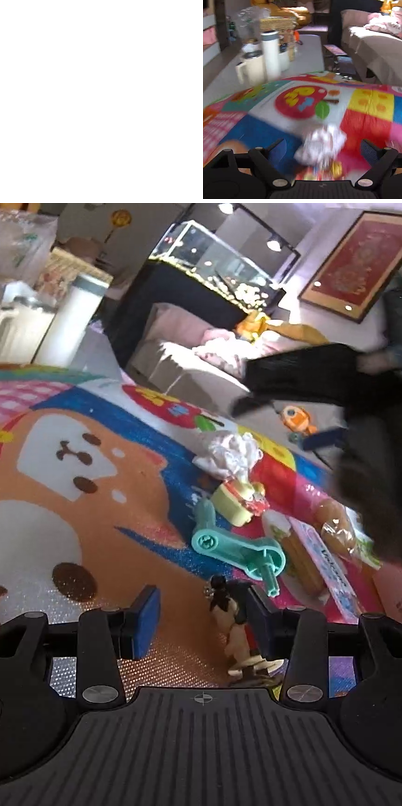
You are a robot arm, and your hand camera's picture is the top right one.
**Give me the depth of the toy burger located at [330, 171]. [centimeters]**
18.3

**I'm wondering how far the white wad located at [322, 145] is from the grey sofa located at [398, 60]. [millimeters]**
892

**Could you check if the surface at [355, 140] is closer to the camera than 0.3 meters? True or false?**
true

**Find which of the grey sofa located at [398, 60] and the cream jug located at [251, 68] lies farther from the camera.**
grey sofa

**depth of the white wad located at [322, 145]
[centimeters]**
20.8

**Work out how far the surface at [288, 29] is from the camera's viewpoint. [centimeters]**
67.1

